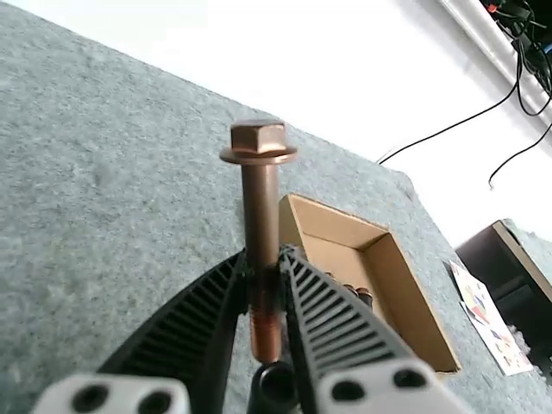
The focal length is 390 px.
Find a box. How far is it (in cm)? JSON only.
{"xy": [349, 247], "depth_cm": 43.2}
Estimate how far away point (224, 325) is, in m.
0.099
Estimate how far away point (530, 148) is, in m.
0.859
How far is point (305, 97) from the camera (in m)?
0.537
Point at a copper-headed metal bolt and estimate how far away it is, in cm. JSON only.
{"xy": [260, 148], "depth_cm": 10.2}
